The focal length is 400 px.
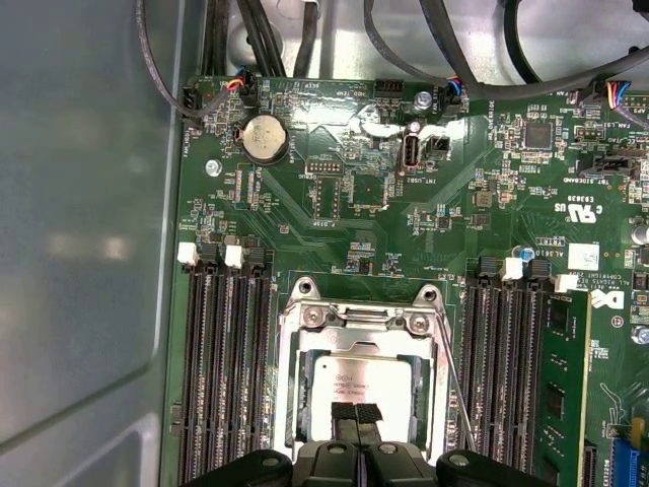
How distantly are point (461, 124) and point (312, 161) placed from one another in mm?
70

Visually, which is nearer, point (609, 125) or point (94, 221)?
point (94, 221)

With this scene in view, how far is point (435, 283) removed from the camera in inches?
7.07

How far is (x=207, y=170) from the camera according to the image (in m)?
0.186

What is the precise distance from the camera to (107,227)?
5.52 inches

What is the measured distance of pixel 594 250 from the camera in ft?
0.575

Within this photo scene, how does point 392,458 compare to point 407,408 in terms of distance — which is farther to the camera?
point 407,408

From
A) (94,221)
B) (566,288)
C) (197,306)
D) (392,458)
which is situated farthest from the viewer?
(197,306)

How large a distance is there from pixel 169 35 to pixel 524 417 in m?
0.228

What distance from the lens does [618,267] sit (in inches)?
6.87

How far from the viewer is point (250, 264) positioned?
169 millimetres

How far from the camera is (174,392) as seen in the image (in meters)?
0.185

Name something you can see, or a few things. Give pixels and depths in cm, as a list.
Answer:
- cpu cover (360, 323): 17.5 cm
- coin battery (266, 137): 17.9 cm

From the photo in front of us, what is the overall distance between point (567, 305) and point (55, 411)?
18.2cm

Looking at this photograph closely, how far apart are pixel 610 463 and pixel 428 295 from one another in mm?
107

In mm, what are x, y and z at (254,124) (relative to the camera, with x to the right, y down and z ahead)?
(-32, -56, 180)

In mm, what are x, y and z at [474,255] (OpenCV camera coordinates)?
(67, 3, 179)

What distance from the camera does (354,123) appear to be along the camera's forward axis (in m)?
0.183
